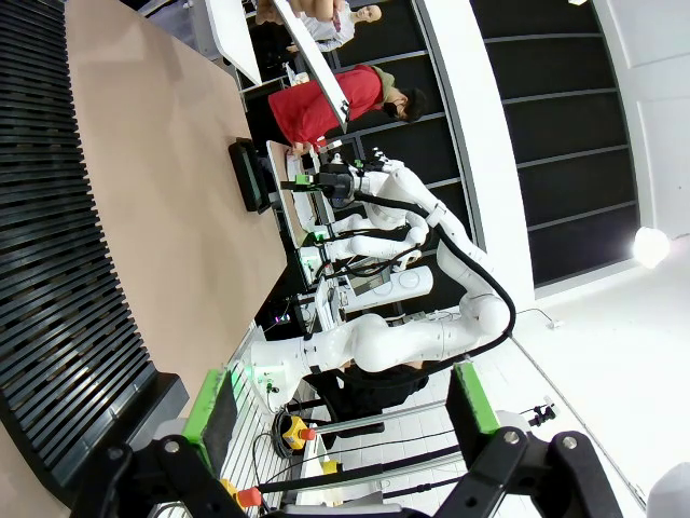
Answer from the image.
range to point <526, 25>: 4159 millimeters
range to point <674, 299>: 3807 millimeters
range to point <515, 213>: 4791 millimeters
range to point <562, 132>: 4611 millimeters
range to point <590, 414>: 2918 millimeters
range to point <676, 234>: 4112 millimeters
